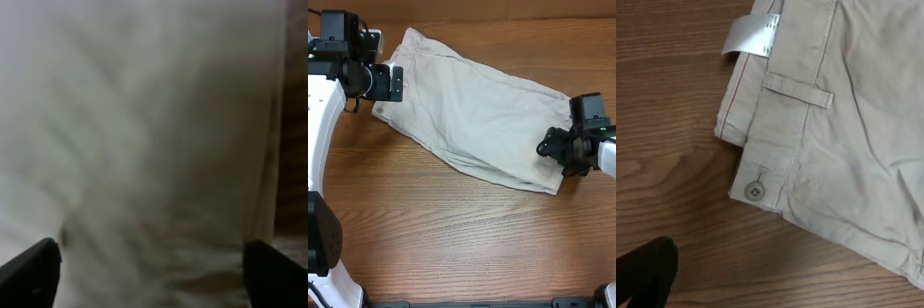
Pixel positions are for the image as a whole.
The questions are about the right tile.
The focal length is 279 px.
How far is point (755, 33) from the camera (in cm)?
24.4
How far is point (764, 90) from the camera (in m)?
0.251
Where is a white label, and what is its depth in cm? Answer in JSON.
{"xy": [751, 37], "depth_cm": 24.4}
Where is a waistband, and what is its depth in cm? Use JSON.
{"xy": [785, 112], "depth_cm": 25.2}
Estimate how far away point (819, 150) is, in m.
0.254
